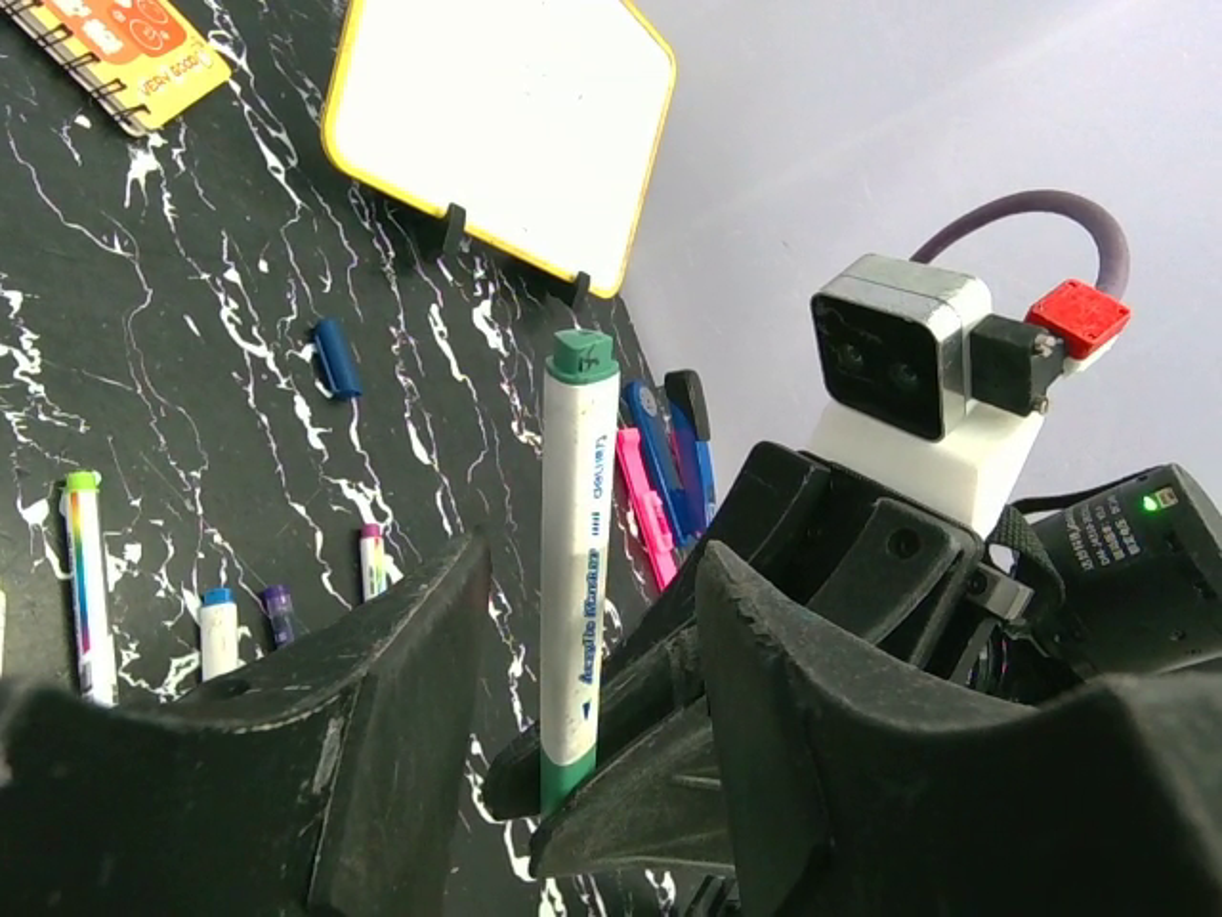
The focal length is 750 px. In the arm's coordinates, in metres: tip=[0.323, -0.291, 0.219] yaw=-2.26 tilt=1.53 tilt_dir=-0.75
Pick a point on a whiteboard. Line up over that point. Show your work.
Whiteboard: pixel (516, 113)
Spot straight below the gripper: (588, 558)
Offset right in the picture ≈ 0.076 m, after correcting for the viewing angle (in raw pixels, the point is left of the landing spot)
Offset up in the picture ≈ 0.406 m
Picture right, in the arm's axes = (cos(yaw), sin(yaw)) = (cos(-2.26), sin(-2.26)) = (-0.636, -0.772)
Picture up, in the arm's axes = (-sin(yaw), cos(yaw)) = (0.772, -0.636)
Move = offset right × picture right + offset up × picture up = 0.076 × (-0.636, -0.772) + 0.406 × (0.772, -0.636) = (0.265, -0.317) m
Target = tip + move = (0.323, -0.291) + (0.265, -0.317) = (0.588, -0.608) m
Length of the move = √(0.265² + (-0.317)²) = 0.413 m
Lined up to begin with (within 0.02 m)? 0.413 ≥ 0.02, so no
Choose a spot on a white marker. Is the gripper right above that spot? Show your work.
White marker: pixel (583, 371)
Spot straight below the gripper: (588, 558)
Offset right in the picture ≈ -0.035 m
Offset up in the picture ≈ 0.011 m
Picture right, in the arm's axes = (cos(yaw), sin(yaw)) = (cos(-2.26), sin(-2.26)) = (-0.636, -0.772)
Picture up, in the arm's axes = (-sin(yaw), cos(yaw)) = (0.772, -0.636)
Move = offset right × picture right + offset up × picture up = -0.035 × (-0.636, -0.772) + 0.011 × (0.772, -0.636) = (0.031, 0.020) m
Target = tip + move = (0.323, -0.291) + (0.031, 0.020) = (0.354, -0.271) m
Length of the move = √(0.031² + 0.020²) = 0.037 m
Lined up (within 0.02 m)? 0.037 ≥ 0.02, so no
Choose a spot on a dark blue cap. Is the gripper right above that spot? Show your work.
Dark blue cap: pixel (329, 335)
Spot straight below the gripper: (588, 558)
Offset right in the picture ≈ 0.035 m, after correcting for the viewing angle (in raw pixels, the point is left of the landing spot)
Offset up in the picture ≈ 0.204 m
Picture right, in the arm's axes = (cos(yaw), sin(yaw)) = (cos(-2.26), sin(-2.26)) = (-0.636, -0.772)
Picture up, in the arm's axes = (-sin(yaw), cos(yaw)) = (0.772, -0.636)
Move = offset right × picture right + offset up × picture up = 0.035 × (-0.636, -0.772) + 0.204 × (0.772, -0.636) = (0.135, -0.157) m
Target = tip + move = (0.323, -0.291) + (0.135, -0.157) = (0.458, -0.448) m
Length of the move = √(0.135² + (-0.157)²) = 0.207 m
Lined up (within 0.02 m)? 0.207 ≥ 0.02, so no
